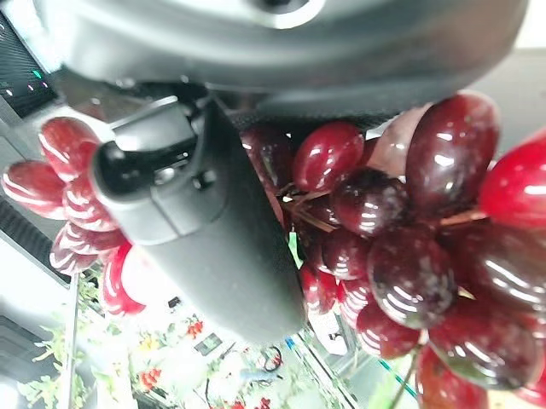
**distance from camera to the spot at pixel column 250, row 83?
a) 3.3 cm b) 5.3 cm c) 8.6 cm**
b

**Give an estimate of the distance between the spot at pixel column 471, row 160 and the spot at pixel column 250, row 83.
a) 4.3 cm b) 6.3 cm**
b

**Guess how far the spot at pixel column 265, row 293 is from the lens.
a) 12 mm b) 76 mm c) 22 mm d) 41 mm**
b

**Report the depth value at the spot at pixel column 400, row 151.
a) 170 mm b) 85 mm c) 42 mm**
b

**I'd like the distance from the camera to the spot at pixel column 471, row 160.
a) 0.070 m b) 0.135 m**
a

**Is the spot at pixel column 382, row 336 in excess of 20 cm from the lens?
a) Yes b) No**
b

